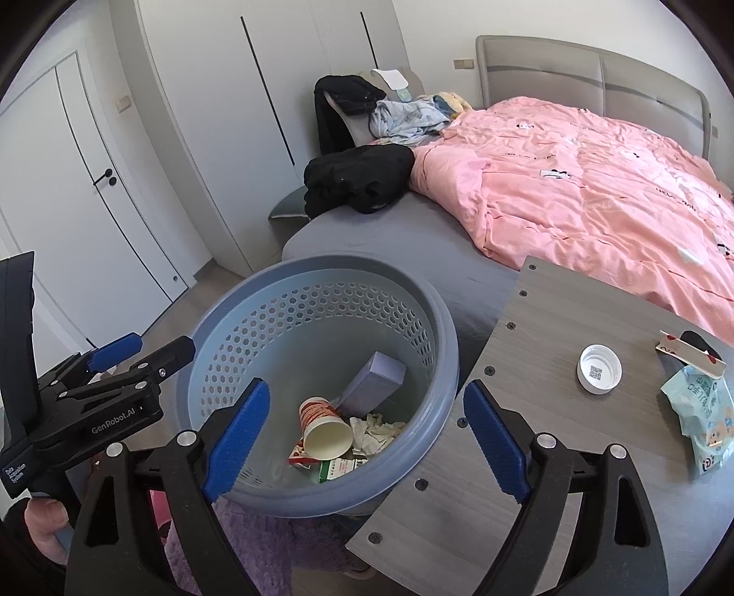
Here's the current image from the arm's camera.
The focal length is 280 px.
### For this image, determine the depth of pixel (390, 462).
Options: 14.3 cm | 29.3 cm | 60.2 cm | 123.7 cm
14.3 cm

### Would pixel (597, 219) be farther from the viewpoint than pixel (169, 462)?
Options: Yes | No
Yes

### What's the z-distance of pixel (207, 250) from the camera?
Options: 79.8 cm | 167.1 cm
167.1 cm

